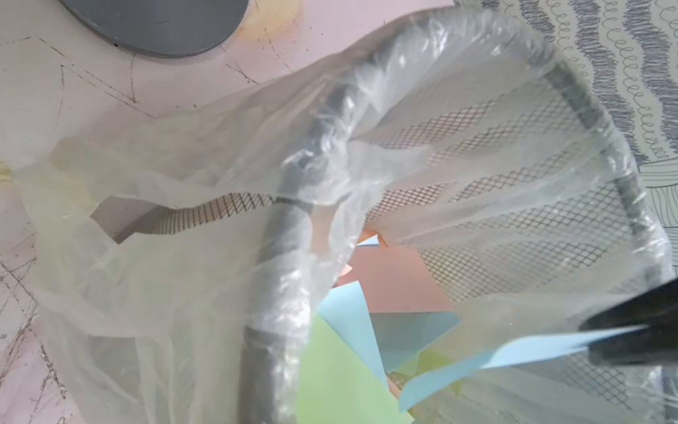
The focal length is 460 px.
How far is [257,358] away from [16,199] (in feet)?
0.907

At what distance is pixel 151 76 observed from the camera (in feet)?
1.152

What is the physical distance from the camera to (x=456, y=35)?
0.144m

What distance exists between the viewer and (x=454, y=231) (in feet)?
0.924

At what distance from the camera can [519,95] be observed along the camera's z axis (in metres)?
0.201

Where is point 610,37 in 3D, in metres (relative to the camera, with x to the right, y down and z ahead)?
(0.352, -0.217, 0.666)

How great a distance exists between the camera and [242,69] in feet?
1.349

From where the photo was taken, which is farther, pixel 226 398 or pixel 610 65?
pixel 610 65

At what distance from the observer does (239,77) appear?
16.11 inches

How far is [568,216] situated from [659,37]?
525mm

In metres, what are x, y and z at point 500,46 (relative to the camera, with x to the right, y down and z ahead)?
(0.054, -0.054, 0.169)

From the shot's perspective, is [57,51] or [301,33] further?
[301,33]

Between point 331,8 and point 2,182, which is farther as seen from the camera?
point 331,8

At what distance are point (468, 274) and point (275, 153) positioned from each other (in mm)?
216

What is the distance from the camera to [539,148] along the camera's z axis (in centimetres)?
22.4

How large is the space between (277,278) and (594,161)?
18.5cm

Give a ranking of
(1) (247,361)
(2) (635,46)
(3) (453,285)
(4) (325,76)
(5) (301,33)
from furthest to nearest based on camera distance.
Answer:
1. (2) (635,46)
2. (5) (301,33)
3. (3) (453,285)
4. (4) (325,76)
5. (1) (247,361)

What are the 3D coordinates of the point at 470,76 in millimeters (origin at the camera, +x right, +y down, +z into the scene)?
(48, -48, 181)

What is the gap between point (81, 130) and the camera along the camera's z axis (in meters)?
0.309

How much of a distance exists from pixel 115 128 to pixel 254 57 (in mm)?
151

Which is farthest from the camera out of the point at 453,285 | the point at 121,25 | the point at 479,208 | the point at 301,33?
the point at 301,33

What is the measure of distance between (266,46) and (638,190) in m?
0.319

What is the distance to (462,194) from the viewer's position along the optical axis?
262 millimetres
